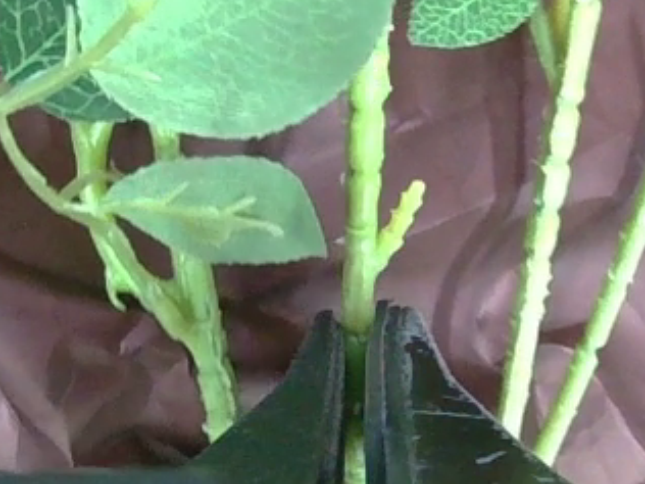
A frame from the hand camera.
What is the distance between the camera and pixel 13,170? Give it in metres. 0.122 metres.
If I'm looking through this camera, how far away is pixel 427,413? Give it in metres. 0.098 metres.
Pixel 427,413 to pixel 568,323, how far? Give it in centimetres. 9.0 centimetres.
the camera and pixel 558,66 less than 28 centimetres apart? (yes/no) Yes.
